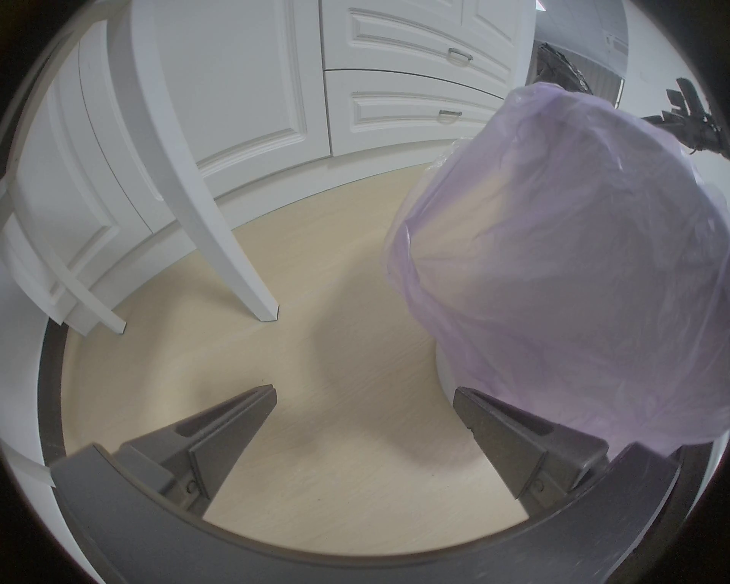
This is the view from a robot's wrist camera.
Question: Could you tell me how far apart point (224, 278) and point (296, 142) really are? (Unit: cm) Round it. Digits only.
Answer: 32

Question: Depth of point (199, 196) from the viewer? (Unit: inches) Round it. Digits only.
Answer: 4

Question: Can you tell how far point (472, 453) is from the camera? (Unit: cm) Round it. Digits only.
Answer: 16

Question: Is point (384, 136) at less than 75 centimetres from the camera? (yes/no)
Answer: yes

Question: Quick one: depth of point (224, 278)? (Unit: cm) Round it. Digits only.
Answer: 17

